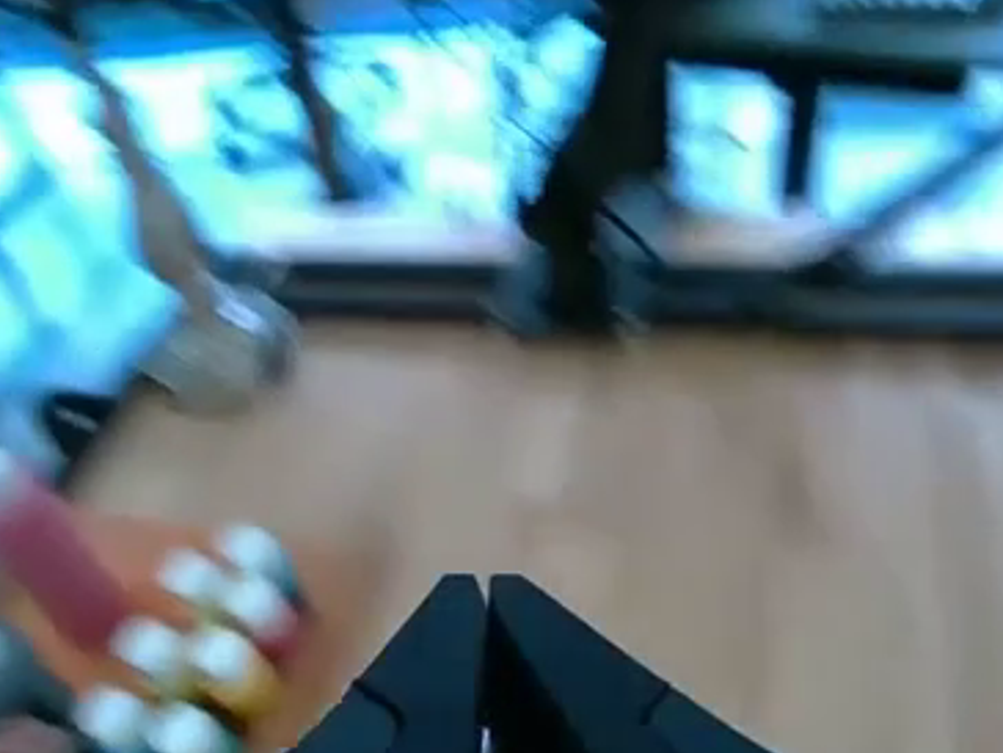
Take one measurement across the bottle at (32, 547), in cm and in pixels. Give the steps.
True span: about 5.0 cm
Opposite edges: (6, 572), (69, 515)
Span in pixels = sqrt((69 - 6)^2 + (572 - 515)^2) = 85 px
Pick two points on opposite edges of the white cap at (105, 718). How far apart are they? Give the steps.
True span: about 3.6 cm
Opposite edges: (76, 711), (143, 727)
Span in pixels = sqrt((143 - 76)^2 + (727 - 711)^2) = 69 px
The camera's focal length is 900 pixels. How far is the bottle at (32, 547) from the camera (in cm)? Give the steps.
Depth = focal length * true span / span in pixels = 900 * 5.0 / 85 = 52.9 cm
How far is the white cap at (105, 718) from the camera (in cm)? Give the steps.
Depth = focal length * true span / span in pixels = 900 * 3.6 / 69 = 47.0 cm
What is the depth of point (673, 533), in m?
0.578
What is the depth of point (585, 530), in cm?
59.4
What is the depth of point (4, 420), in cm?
227.5
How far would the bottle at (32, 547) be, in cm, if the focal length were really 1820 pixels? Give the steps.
Depth = focal length * true span / span in pixels = 1820 * 5.0 / 85 = 107.1 cm
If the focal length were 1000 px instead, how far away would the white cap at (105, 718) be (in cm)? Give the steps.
Depth = focal length * true span / span in pixels = 1000 * 3.6 / 69 = 52.2 cm
